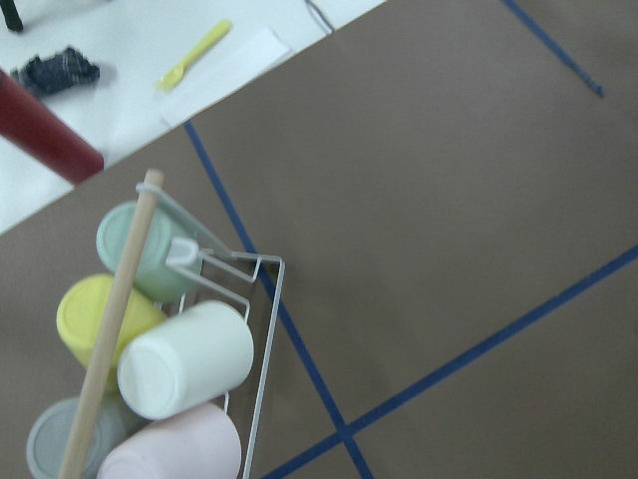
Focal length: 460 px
What's the z-distance of the cup rack at (269, 340) from the camera? Approx. 47.1 centimetres.
Guess how far point (378, 191) is from the lens. Approx. 50.3 centimetres.
how far apart point (356, 318) and the cup rack at (269, 340) Approx. 9.1 centimetres.
Tell me the distance from the viewpoint to point (143, 48). Approx. 94.3 centimetres.
Where along the depth axis is point (356, 318), counting from the camera? Approx. 46.5 centimetres.
Point (238, 307) is how far from the camera? Approx. 48.7 centimetres.
